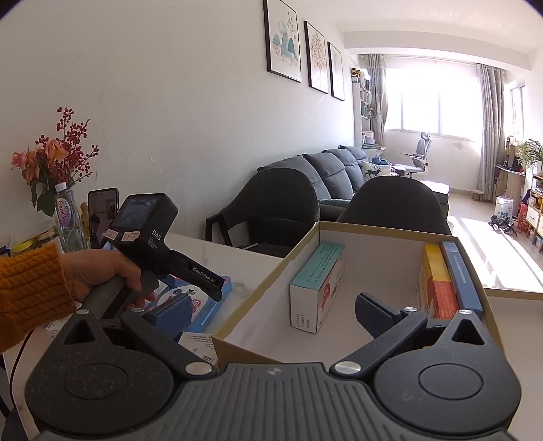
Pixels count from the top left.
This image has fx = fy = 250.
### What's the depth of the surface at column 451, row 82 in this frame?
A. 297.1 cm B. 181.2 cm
A

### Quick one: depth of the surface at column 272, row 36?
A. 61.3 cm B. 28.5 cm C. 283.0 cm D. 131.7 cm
D

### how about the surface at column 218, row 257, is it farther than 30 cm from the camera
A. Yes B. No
A

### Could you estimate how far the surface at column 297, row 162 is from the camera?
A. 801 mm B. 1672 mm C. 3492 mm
B

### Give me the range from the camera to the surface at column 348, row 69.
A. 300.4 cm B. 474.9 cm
A

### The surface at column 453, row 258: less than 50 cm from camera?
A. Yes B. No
A

